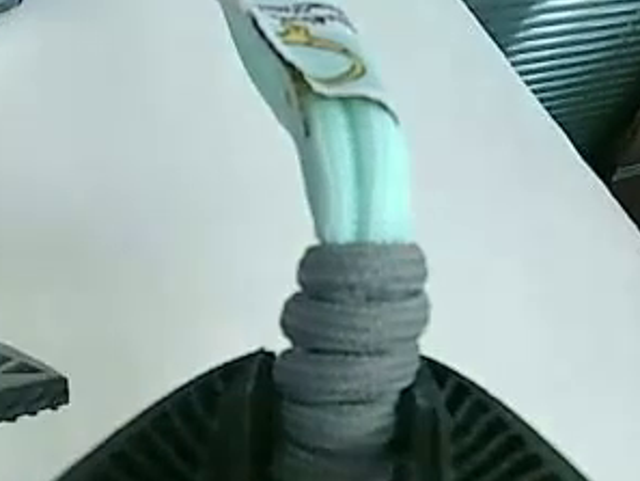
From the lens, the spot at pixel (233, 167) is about 53.7 centimeters away.
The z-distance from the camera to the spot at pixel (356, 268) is 13.0 centimeters.
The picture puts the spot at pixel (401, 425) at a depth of 12.8 centimeters.
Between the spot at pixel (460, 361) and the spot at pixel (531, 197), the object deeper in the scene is the spot at pixel (531, 197).
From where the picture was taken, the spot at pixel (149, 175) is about 51.8 centimeters away.
